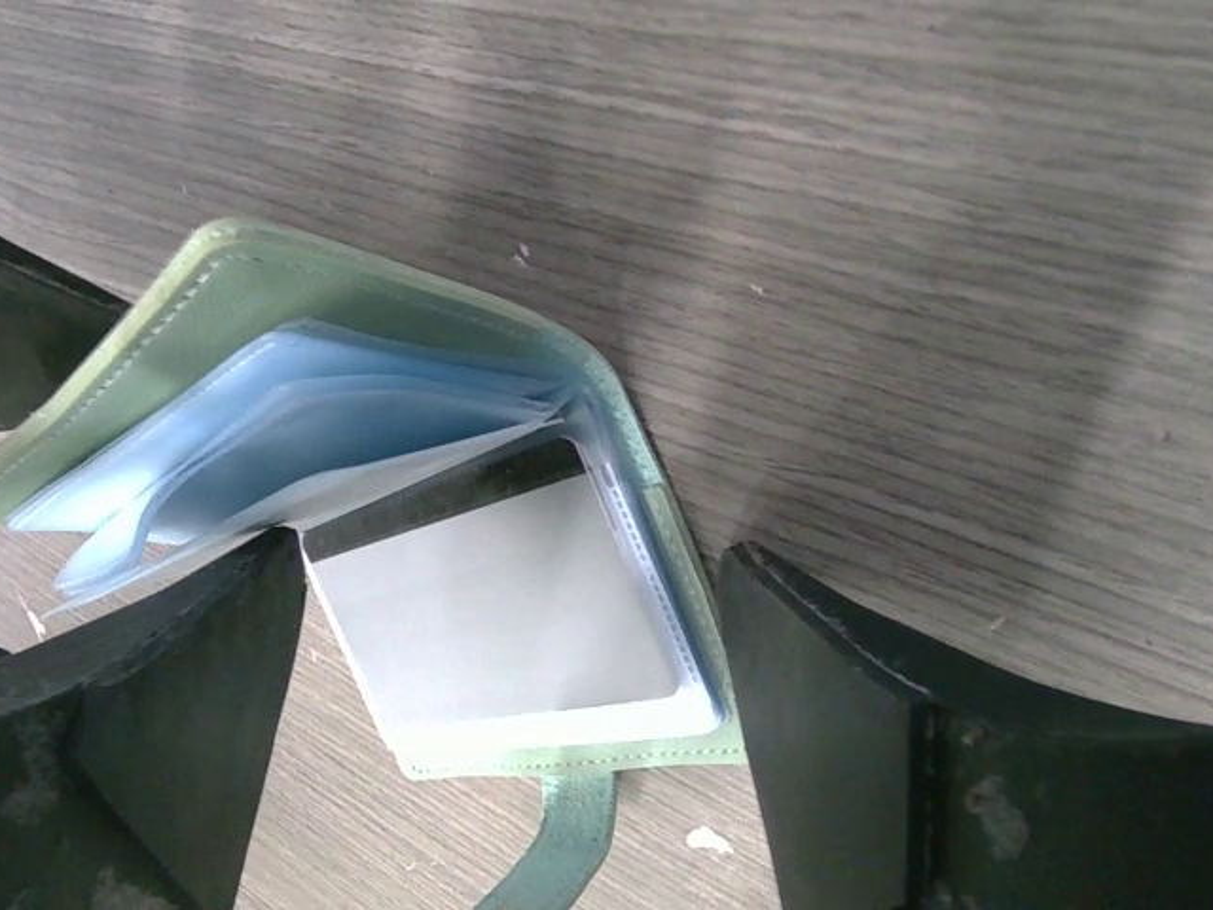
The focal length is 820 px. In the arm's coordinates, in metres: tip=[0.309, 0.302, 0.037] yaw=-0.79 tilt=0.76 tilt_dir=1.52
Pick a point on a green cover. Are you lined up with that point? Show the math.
Green cover: at (256, 275)
Spot straight below the gripper: (570, 509)
Offset right in the image ≈ -0.007 m
Offset up in the image ≈ 0.053 m
Image right, in the arm's axes = (cos(yaw), sin(yaw)) = (cos(-0.79), sin(-0.79)) = (0.704, -0.710)
Image up, in the arm's axes = (-sin(yaw), cos(yaw)) = (0.710, 0.704)
Move = offset right × image right + offset up × image up = -0.007 × (0.704, -0.710) + 0.053 × (0.710, 0.704) = (0.033, 0.042) m
Target = tip + move = (0.309, 0.302) + (0.033, 0.042) = (0.342, 0.344) m
Length of the move = √(0.033² + 0.042²) = 0.053 m
Lined up (within 0.02 m)? 0.053 ≥ 0.02, so no
